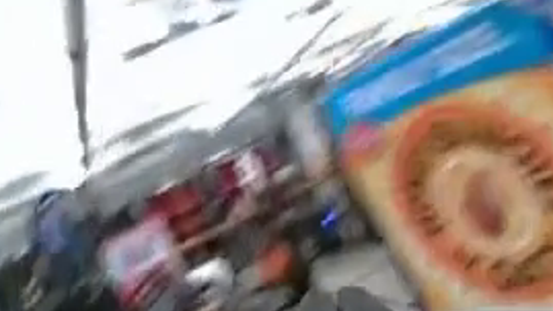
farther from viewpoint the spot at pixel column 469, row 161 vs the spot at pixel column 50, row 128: The spot at pixel column 50, row 128.
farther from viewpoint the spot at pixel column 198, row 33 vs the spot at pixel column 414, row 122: The spot at pixel column 198, row 33.
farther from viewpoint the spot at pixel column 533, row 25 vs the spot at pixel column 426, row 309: The spot at pixel column 426, row 309.
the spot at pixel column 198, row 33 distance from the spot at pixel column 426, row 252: 390.2 centimeters.
